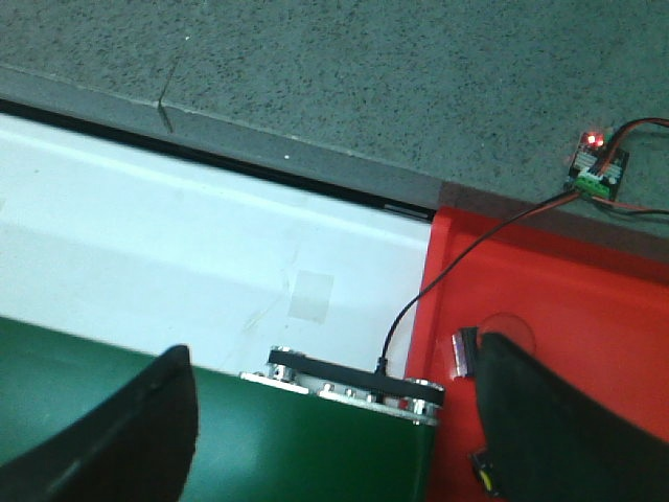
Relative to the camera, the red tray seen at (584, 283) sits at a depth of 0.431 meters.
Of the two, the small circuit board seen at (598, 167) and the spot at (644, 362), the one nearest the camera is the small circuit board seen at (598, 167).
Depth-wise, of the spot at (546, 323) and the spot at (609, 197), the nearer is the spot at (609, 197).
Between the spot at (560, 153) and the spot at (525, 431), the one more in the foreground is the spot at (525, 431).
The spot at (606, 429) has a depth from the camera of 0.075 meters.
